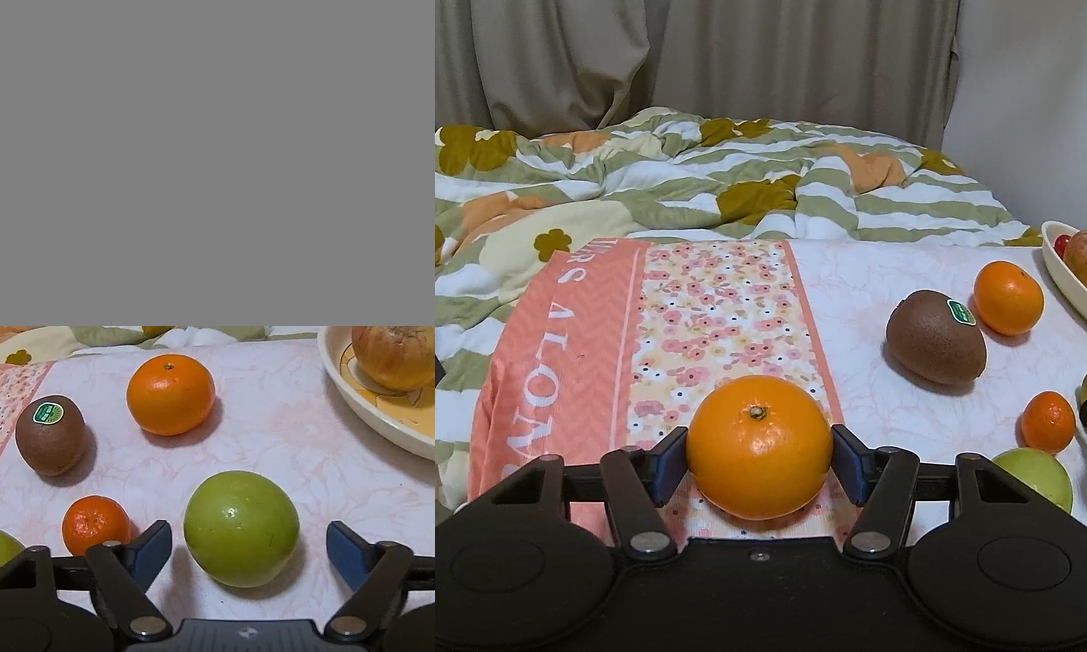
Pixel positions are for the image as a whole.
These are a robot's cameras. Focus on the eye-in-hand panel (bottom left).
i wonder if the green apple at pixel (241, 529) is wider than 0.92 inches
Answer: Yes.
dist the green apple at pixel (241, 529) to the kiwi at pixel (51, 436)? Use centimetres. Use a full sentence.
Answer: The green apple at pixel (241, 529) and the kiwi at pixel (51, 436) are 14.0 centimetres apart.
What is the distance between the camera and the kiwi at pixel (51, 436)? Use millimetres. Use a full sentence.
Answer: Seen from the camera, the kiwi at pixel (51, 436) lies at a depth of 191 millimetres.
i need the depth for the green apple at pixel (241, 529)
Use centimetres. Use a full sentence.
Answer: Measured from the camera, the green apple at pixel (241, 529) is 13.2 centimetres away.
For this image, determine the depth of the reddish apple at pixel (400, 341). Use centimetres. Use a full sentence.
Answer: The reddish apple at pixel (400, 341) sits 20.1 centimetres from the camera.
